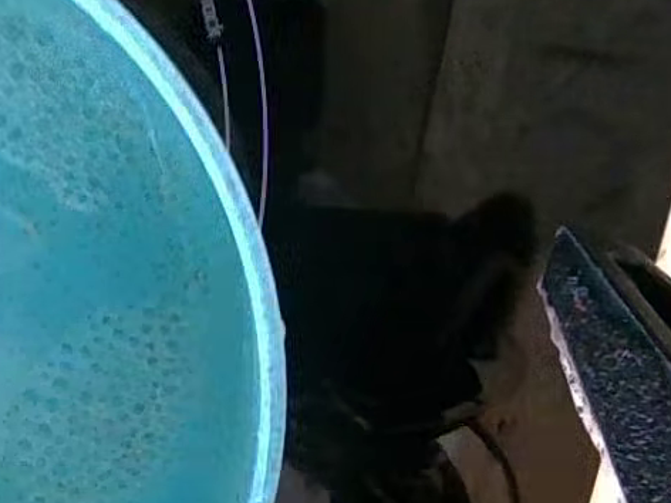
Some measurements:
Question: quick q: the surface at (431, 212) under 0.3 metres from the cam?
a: No
b: Yes
Answer: b

Question: please estimate depth for the surface at (414, 276)
a: 0.332 metres
b: 0.694 metres
c: 0.159 metres
d: 1.451 metres
Answer: c

Question: Give an estimate of the distance between the surface at (376, 138) and the surface at (414, 276).
a: 0.012 metres
b: 0.024 metres
c: 0.007 metres
Answer: b

Question: please estimate depth for the surface at (299, 84)
a: 0.153 metres
b: 0.296 metres
Answer: a

Question: Compute the depth of the surface at (432, 110) in camera coordinates.
a: 0.154 metres
b: 0.045 metres
c: 0.102 metres
d: 0.068 metres
Answer: a

Question: Between the surface at (309, 236) and the surface at (299, 84), what's the distance?
a: 0.048 metres
b: 0.025 metres
Answer: b

